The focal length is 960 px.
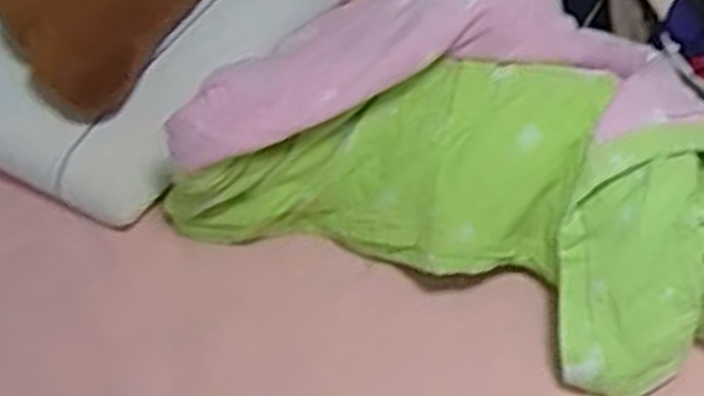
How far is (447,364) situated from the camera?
107.4 centimetres

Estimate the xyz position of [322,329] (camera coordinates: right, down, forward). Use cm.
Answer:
(-3.4, 15.3, 111.6)

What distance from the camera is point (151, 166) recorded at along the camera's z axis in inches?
48.35

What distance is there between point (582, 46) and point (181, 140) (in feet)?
1.648

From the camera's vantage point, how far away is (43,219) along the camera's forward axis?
49.74 inches

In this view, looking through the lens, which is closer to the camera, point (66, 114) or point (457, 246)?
point (457, 246)

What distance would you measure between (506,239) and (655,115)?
22.3 cm

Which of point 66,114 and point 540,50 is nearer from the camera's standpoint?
point 540,50

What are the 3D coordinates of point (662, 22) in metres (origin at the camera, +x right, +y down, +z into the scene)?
(0.424, -0.240, 1.274)

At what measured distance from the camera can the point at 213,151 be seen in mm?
1077

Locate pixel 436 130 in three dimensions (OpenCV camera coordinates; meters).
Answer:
(0.099, -0.079, 1.116)

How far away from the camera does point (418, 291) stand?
113.7 cm

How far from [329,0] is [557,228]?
55.5 cm

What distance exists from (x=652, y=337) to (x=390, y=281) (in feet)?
1.035

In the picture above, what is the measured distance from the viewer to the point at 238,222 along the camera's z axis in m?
1.195

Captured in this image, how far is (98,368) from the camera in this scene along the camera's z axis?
112.8 cm

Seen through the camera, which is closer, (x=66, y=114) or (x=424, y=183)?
(x=424, y=183)

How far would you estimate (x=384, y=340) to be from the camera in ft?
3.593

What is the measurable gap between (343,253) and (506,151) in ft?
0.779

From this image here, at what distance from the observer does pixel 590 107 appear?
108.0 cm

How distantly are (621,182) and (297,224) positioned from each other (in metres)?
0.400
